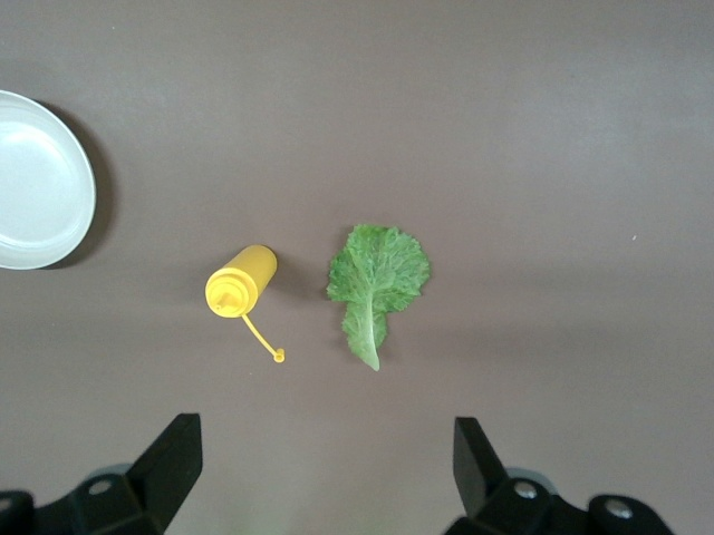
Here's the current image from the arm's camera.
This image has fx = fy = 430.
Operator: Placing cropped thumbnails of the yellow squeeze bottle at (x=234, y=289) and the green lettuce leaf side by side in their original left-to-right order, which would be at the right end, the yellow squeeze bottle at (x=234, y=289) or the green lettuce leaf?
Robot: the green lettuce leaf
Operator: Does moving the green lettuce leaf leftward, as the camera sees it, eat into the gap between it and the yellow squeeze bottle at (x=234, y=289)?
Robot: yes
